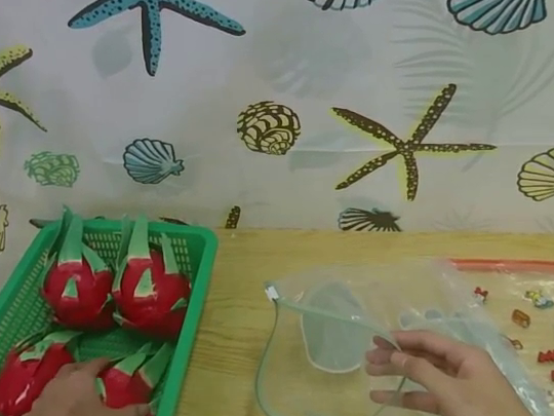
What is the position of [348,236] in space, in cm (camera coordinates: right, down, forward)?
(10.7, 4.6, 81.8)

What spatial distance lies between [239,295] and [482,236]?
36.9cm

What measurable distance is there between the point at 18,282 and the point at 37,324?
0.239 feet

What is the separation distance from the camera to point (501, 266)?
0.75m

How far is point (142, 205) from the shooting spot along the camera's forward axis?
0.80m

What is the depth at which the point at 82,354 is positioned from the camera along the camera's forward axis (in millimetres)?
690

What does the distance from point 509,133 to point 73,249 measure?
571 millimetres

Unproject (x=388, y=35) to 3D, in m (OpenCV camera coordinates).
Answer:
(0.117, -0.202, 0.541)

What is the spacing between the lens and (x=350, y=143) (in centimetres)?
67.3

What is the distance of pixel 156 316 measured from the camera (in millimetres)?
636

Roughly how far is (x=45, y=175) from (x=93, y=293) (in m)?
0.23

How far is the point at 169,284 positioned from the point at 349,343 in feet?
0.75

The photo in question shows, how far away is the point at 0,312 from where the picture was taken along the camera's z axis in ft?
2.03

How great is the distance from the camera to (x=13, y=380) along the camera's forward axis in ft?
1.82

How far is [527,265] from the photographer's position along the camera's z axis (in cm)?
74.6

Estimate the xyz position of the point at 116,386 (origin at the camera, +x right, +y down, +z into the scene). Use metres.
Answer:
(-0.167, 0.202, 0.542)

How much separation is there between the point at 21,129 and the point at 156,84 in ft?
0.75

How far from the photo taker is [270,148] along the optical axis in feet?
2.25

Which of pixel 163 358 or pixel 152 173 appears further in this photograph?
pixel 152 173
